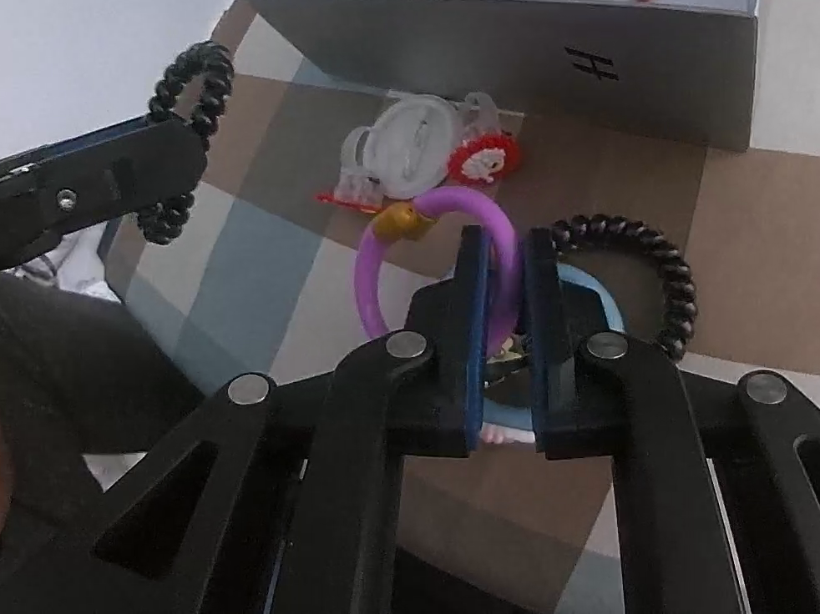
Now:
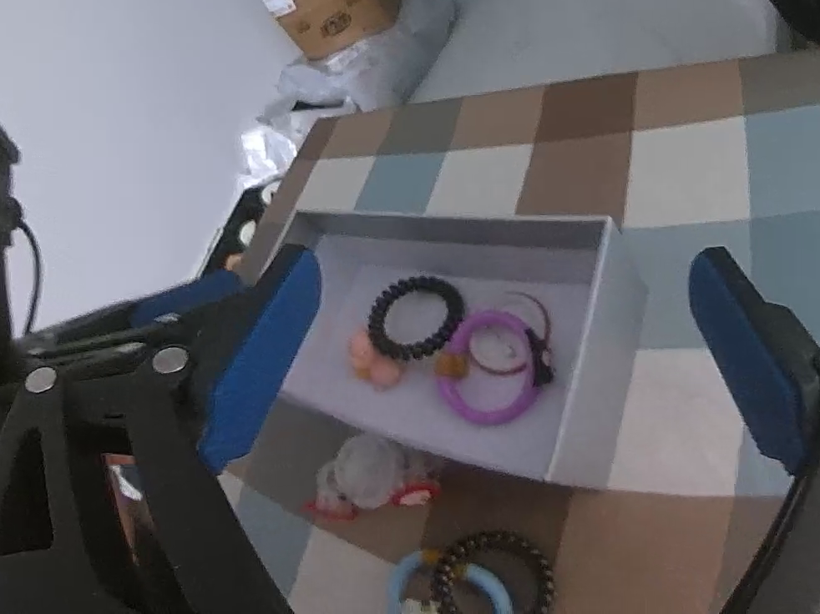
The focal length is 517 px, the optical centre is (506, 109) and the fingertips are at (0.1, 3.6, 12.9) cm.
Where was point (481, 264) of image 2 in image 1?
out of view
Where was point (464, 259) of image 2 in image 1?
out of view
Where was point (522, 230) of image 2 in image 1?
out of view
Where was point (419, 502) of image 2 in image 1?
[486, 174]
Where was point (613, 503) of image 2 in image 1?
[761, 166]
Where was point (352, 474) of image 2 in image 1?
[390, 148]
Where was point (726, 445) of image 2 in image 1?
out of view
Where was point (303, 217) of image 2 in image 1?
out of view
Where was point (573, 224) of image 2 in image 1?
out of view
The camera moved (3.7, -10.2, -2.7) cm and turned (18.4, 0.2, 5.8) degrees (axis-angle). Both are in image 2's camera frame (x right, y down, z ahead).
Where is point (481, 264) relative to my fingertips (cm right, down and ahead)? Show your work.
In image 1: out of view, so can't triangulate
Estimated depth ≈ 24.5 cm
Right of the camera ≈ -1.3 cm
Down from the camera ≈ 7.6 cm
From the fingertips = (right, down, depth) − fingertips = (-1.3, 7.6, 24.5) − (0.1, 3.6, 12.9) = (-1.4, 4.0, 11.6) cm
Between the fingers? no
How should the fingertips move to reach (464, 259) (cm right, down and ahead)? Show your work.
In image 1: out of view, so can't triangulate
Estimated depth ≈ 24.6 cm
Right of the camera ≈ -2.1 cm
Down from the camera ≈ 7.4 cm
From the fingertips = (right, down, depth) − fingertips = (-2.1, 7.4, 24.6) − (0.1, 3.6, 12.9) = (-2.2, 3.8, 11.7) cm
Between the fingers? no
